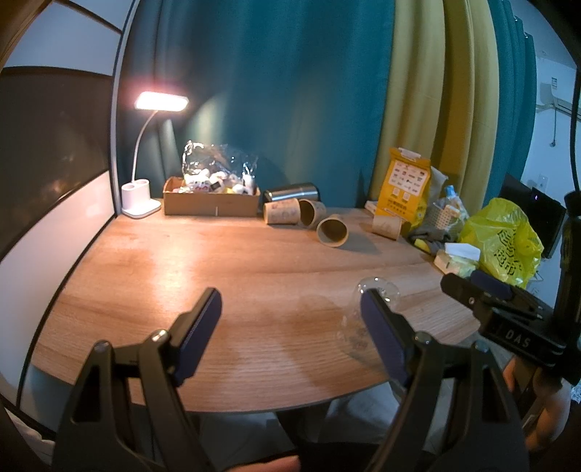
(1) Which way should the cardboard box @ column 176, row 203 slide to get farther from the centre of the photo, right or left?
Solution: left
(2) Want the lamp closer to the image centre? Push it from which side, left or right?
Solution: left
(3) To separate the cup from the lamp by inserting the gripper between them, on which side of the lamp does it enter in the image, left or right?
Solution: right
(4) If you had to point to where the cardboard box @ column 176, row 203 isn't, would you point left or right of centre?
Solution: right
